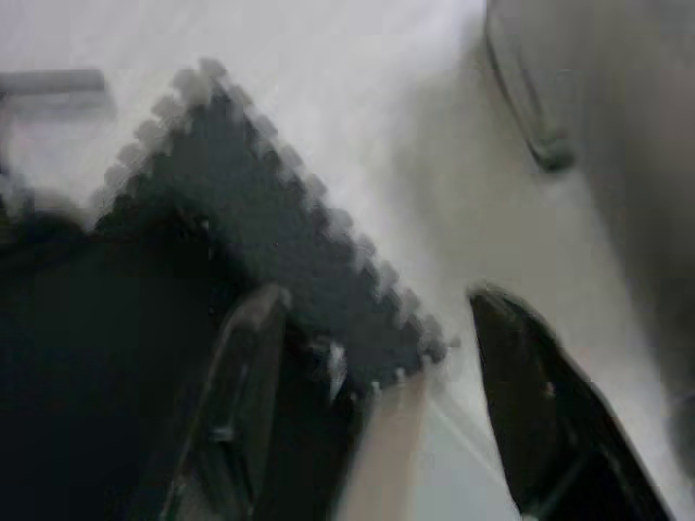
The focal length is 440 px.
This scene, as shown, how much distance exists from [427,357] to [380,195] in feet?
0.79

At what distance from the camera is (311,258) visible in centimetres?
60.5

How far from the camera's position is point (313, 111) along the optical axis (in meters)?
0.67

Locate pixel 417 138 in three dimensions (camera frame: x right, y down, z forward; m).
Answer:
(0.094, -0.175, 0.642)

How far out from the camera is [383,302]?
0.60 metres

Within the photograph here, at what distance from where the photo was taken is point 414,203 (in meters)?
0.63

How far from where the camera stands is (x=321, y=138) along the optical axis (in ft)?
2.19

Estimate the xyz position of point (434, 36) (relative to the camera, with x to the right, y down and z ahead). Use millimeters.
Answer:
(113, -305, 604)

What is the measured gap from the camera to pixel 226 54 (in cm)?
67.8

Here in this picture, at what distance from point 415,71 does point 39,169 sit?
687 mm

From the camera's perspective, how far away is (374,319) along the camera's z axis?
61.3 cm

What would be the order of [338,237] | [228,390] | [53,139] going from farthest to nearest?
[53,139] → [338,237] → [228,390]

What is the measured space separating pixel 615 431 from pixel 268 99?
26.93 inches

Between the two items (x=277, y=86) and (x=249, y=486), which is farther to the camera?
(x=277, y=86)

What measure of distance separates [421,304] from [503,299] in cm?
55.0

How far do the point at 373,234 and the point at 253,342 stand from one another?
1.856 feet

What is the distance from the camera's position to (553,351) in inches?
3.16

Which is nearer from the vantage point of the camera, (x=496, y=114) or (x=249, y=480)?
(x=249, y=480)

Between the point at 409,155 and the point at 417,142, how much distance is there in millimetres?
23

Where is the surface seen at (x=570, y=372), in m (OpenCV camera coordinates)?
(0.038, 0.020, 0.077)

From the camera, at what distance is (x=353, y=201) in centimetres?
66.2

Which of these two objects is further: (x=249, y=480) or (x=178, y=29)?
(x=178, y=29)

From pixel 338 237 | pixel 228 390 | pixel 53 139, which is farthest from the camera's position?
pixel 53 139
